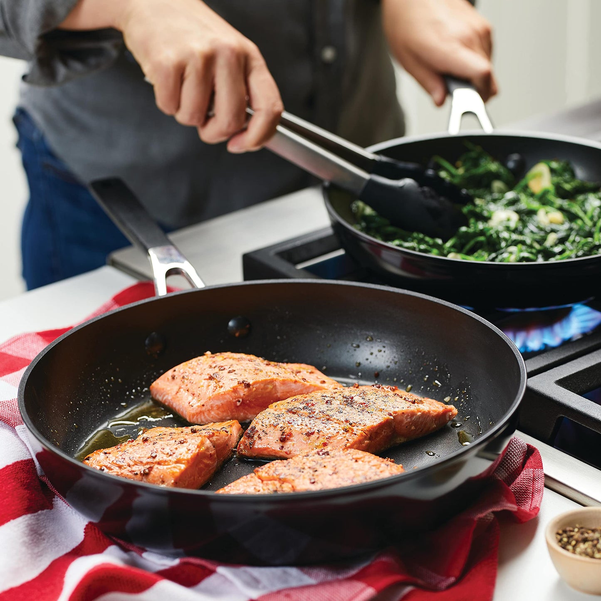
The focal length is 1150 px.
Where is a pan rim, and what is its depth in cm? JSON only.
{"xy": [295, 494], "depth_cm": 58.5}
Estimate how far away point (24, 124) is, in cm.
119.5
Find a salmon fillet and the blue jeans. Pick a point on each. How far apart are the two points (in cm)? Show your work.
Salmon fillet: at (342, 422), depth ≈ 71.2 cm
Blue jeans: at (58, 215), depth ≈ 118.5 cm
Gap across the image ≈ 32.0 cm
Depth gap = 118.5 − 71.2 = 47.3 cm
Total distance = √(gap across the image² + depth gap²) = √(32.0² + 47.3²) = 57.1 cm
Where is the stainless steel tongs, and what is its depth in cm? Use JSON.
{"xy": [379, 171], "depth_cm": 92.2}
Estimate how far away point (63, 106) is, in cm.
116.2
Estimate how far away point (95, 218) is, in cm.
117.4
